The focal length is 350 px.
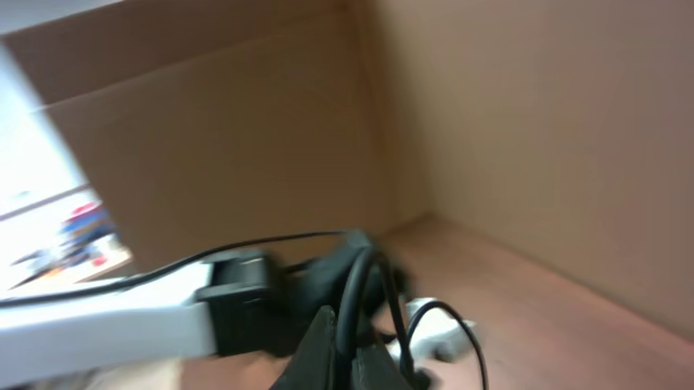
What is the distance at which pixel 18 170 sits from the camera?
2.105 metres

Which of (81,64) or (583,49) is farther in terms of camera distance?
(81,64)

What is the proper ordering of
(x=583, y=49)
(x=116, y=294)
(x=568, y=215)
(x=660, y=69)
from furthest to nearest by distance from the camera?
(x=568, y=215) → (x=583, y=49) → (x=660, y=69) → (x=116, y=294)

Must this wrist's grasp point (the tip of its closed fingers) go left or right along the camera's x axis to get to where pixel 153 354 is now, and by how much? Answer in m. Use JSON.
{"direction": "left", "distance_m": 0.135}

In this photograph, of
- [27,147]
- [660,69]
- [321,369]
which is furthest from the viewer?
[27,147]

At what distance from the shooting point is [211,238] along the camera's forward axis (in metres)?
0.846

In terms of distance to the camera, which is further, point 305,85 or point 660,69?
point 305,85

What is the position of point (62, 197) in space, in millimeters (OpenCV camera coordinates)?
(-1779, 24, 2203)

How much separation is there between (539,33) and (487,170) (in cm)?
32.7

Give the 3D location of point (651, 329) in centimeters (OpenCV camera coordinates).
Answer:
(49.1, 21.7, 55.7)

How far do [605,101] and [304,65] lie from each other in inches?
22.67

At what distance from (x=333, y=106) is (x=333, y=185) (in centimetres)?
20.0

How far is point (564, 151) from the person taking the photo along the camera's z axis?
0.612 metres

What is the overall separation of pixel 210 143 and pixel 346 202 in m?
0.367

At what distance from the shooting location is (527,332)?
620mm

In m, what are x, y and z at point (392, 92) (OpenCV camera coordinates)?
(0.123, -0.257, 0.890)

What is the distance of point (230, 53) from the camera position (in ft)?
2.427

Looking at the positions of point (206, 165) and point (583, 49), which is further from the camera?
point (206, 165)

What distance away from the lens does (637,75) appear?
462 millimetres

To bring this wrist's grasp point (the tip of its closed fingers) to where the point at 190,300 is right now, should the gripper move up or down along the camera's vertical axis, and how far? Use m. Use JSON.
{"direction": "down", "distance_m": 0.039}

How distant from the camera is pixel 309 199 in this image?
90.2 centimetres

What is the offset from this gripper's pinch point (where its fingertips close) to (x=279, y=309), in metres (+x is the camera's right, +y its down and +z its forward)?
(-0.046, 0.048, 0.157)

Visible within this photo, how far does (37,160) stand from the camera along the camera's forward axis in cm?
212.2

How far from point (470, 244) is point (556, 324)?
0.294 metres

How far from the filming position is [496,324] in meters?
0.653

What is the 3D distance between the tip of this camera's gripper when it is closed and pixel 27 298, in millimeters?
267

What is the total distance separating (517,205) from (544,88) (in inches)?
10.81
